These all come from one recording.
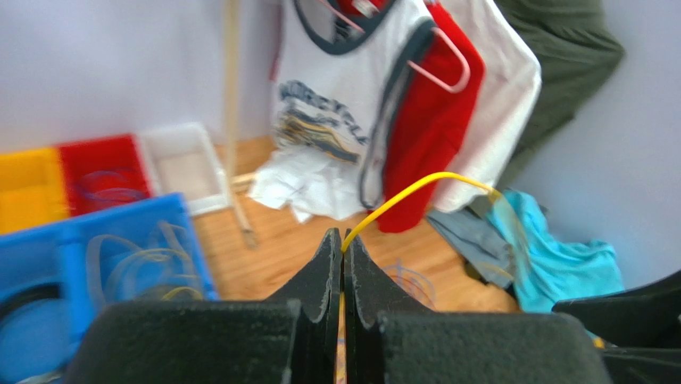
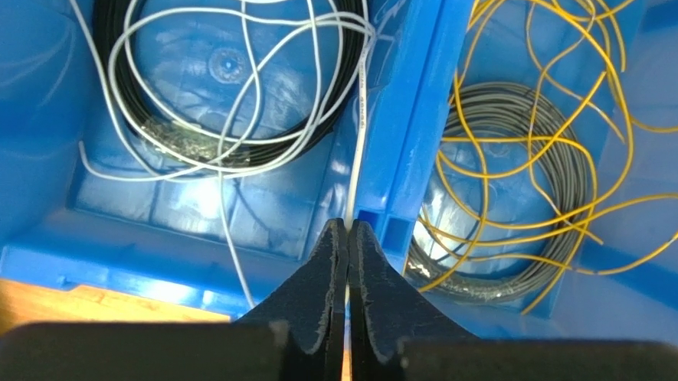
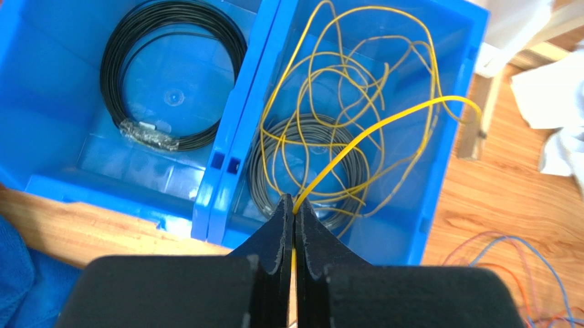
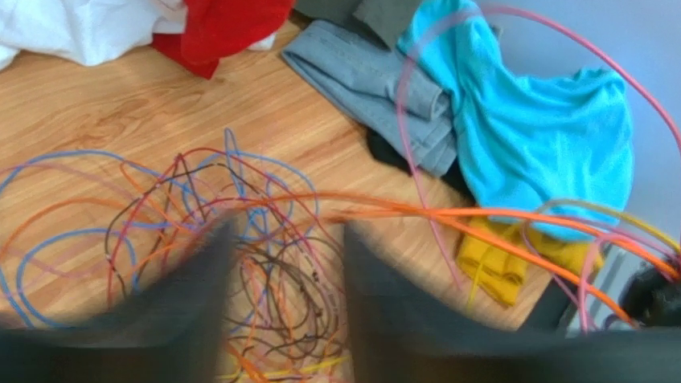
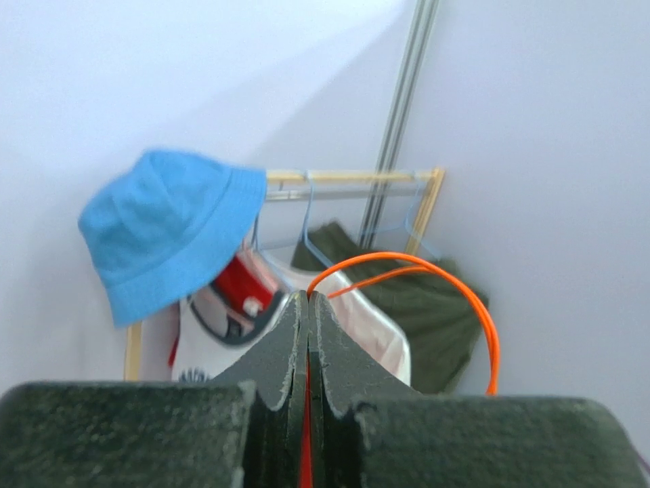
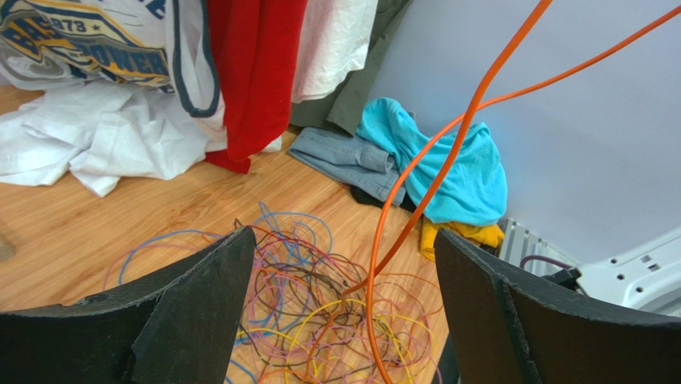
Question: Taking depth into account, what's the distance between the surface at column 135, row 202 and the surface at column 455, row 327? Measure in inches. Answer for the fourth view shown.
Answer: Around 15 inches

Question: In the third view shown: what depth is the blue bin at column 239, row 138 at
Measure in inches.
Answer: Around 8 inches

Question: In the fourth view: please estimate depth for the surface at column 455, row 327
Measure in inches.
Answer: Around 3 inches

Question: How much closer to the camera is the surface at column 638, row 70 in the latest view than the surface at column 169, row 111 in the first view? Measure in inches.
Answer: 5 inches

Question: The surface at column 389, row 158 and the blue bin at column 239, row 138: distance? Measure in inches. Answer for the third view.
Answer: Around 6 inches

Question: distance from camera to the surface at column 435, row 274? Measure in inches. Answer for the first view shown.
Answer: Around 28 inches

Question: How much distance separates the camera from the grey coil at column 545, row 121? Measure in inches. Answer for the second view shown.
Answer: Around 11 inches

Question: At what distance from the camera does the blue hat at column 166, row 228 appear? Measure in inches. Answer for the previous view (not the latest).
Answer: Around 20 inches

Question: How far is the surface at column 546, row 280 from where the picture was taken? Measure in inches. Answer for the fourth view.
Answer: Around 23 inches

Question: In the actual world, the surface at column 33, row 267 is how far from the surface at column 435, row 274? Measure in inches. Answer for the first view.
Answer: Around 26 inches

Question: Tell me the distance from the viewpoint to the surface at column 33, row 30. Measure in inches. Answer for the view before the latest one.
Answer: Around 20 inches

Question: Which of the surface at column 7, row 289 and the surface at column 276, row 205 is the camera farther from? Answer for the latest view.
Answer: The surface at column 276, row 205

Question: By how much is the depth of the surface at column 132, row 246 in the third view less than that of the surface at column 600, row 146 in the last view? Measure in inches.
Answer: 12 inches

